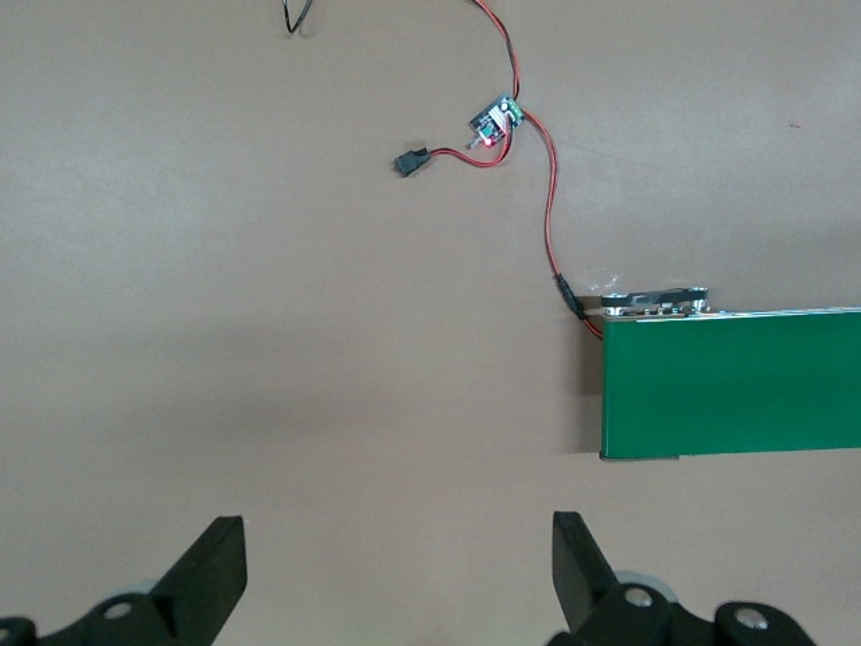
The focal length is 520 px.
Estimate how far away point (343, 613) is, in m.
0.667
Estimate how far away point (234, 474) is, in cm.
63.3
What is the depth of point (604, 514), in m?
0.644
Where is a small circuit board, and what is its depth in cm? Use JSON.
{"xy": [501, 117], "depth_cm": 55.0}
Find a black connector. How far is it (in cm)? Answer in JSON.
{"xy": [410, 160], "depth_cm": 55.5}
